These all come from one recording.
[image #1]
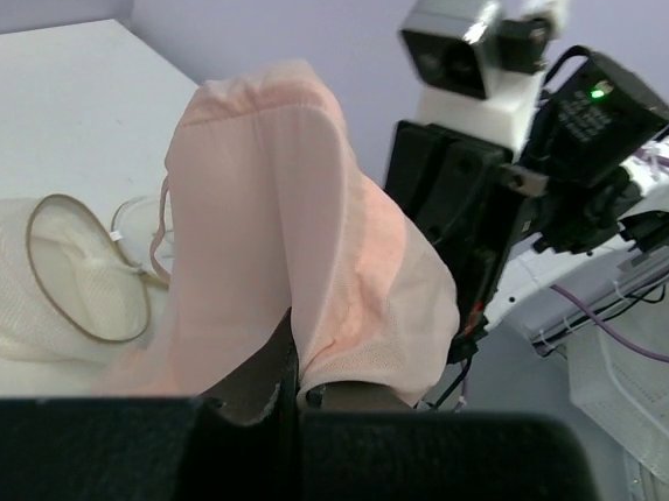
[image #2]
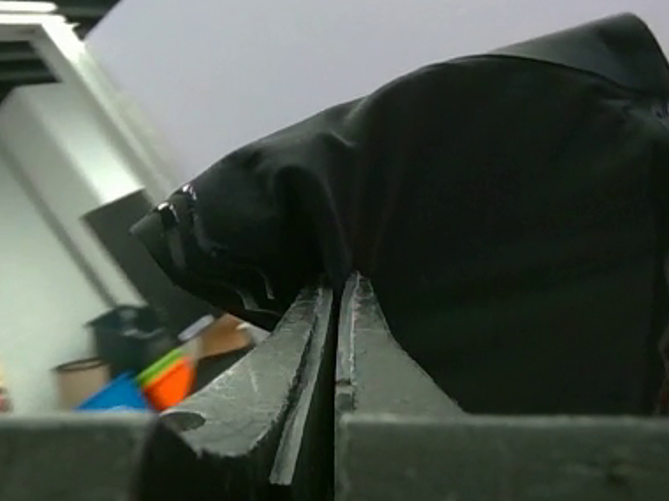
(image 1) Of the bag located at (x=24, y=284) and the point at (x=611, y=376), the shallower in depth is the bag located at (x=24, y=284).
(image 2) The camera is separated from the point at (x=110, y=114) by 84.2 cm.
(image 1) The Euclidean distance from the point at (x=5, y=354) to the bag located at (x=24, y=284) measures 9.7 cm.
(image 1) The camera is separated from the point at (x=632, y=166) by 36.7 cm.
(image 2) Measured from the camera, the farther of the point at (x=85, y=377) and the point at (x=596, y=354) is the point at (x=85, y=377).
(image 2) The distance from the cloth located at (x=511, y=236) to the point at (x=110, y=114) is 75.1 cm.
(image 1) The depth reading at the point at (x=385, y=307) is 11.3 cm.
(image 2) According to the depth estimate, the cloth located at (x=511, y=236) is 18.2 cm from the camera.
